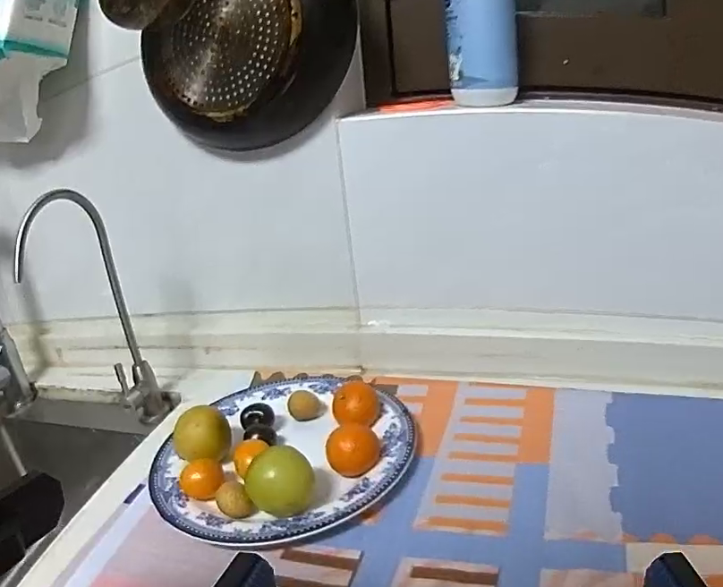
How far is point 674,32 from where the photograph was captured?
0.42 m

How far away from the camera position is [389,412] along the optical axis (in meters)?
0.45

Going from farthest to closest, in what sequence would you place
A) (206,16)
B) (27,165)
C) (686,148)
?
1. (27,165)
2. (206,16)
3. (686,148)

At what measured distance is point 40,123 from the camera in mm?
556

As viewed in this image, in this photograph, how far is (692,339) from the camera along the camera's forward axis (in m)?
0.43

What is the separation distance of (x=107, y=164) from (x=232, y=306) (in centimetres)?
23.0

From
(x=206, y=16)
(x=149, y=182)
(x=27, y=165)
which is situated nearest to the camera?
(x=206, y=16)

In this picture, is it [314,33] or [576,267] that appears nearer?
[314,33]

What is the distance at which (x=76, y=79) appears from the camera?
1.829 ft

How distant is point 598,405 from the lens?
431 millimetres

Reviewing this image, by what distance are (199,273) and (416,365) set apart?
260 mm

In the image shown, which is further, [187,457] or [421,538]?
[187,457]

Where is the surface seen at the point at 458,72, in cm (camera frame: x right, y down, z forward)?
(7.5, -19.4, 44.9)

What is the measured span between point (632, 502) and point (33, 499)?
0.35m

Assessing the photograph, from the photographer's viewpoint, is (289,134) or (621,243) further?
(289,134)

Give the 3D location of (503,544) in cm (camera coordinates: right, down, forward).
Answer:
(8.6, 15.5, 30.8)

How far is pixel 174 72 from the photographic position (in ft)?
1.55

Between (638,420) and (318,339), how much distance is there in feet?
1.04

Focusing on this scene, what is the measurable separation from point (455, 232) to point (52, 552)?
0.44 meters

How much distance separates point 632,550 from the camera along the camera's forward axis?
280mm

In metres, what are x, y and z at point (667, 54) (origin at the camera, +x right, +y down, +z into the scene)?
(0.267, -0.240, 0.425)

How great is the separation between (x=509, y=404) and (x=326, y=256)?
0.23 m

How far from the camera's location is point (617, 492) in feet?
1.09
